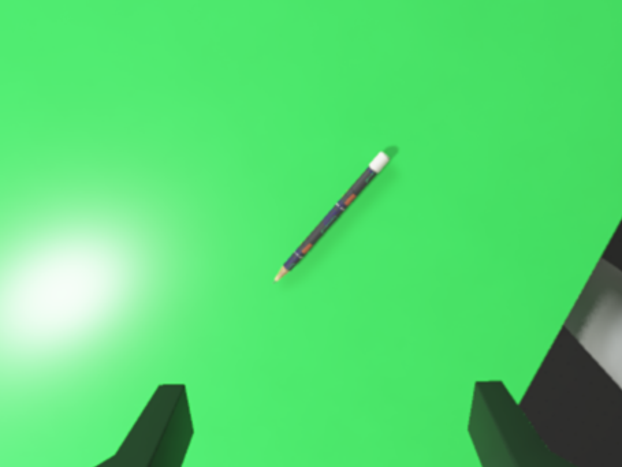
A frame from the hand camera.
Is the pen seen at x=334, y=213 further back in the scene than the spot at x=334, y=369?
No
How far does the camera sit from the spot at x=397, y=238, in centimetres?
Around 32.8 centimetres
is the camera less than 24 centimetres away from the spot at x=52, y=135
No
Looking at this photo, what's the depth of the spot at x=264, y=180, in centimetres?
Around 31.9 centimetres
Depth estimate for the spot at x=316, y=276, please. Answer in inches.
Around 13.5 inches
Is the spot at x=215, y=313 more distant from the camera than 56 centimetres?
No
